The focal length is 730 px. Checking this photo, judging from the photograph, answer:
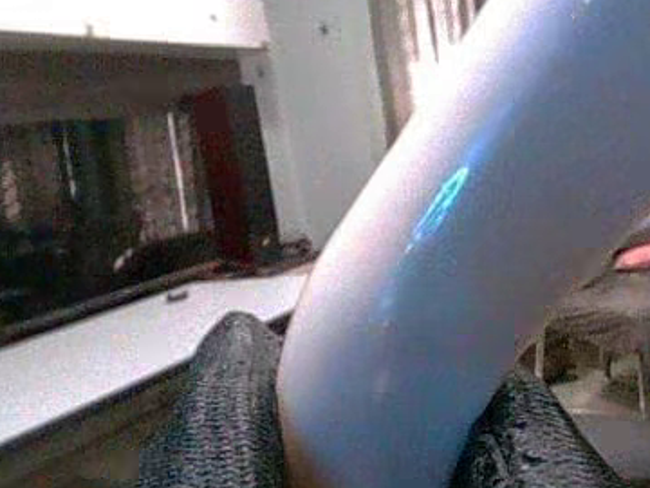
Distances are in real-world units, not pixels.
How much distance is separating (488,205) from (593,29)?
0.058 ft

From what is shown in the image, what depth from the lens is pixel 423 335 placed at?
0.068 meters

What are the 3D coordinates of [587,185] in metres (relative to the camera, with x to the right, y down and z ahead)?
(0.024, -0.005, 0.069)

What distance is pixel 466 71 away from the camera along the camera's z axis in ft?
0.239

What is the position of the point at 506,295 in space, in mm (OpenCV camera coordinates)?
(17, 5, 69)

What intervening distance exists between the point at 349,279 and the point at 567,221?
0.069 feet

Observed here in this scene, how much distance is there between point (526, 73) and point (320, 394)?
35 millimetres

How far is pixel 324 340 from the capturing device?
0.072 meters

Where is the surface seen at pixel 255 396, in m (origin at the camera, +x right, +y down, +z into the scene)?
(-0.007, 0.017, 0.078)

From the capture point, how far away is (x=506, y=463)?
0.067 metres

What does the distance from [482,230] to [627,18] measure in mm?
22

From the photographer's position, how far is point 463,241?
2.67 inches

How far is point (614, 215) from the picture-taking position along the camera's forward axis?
0.072m

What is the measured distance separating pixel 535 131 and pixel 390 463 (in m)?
0.034

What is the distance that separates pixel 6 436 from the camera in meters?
0.951

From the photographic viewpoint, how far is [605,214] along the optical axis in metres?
0.071

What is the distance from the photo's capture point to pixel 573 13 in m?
0.068
